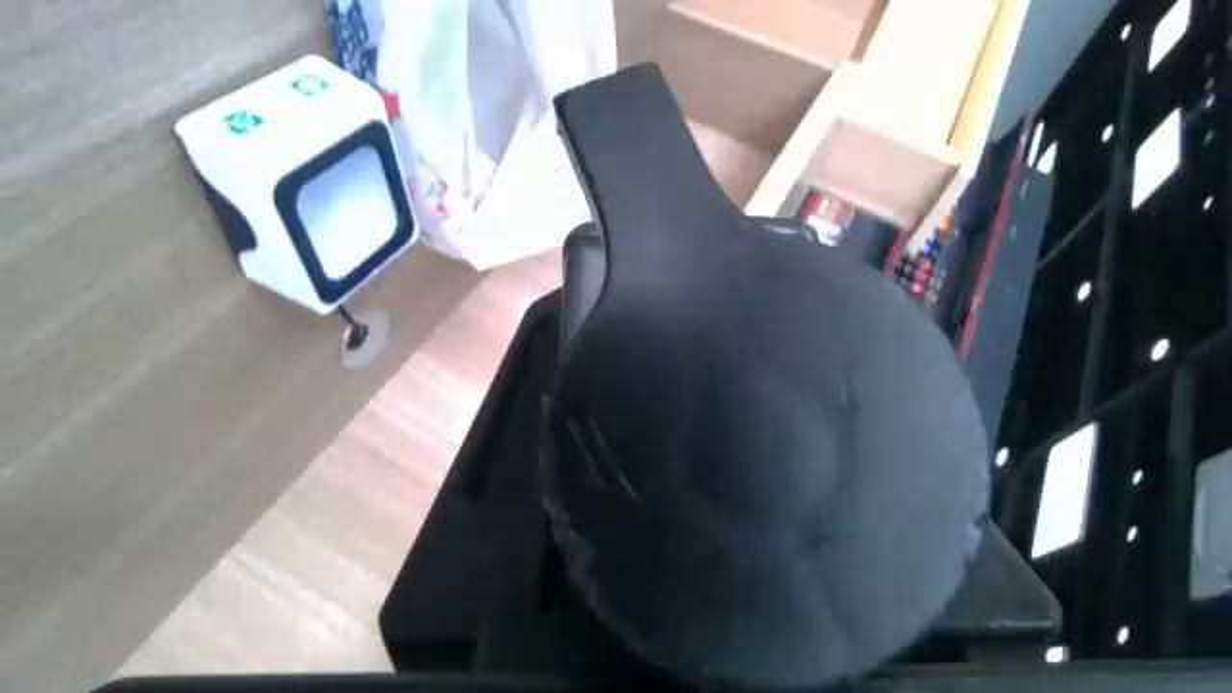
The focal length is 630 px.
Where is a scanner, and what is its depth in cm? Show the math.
Position in the image: (308, 203)
Edge pixels: (260, 77), (360, 285)
Span in pixels = √((360 - 260)² + (285 - 77)²) = 231 px
Actual span ≈ 12.7 cm
Distance = focal length · actual span / span in pixels = 630 · 12.7 / 231 = 34.6 cm
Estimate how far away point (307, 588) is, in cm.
47.5
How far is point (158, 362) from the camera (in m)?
0.37
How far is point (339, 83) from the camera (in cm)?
34.1
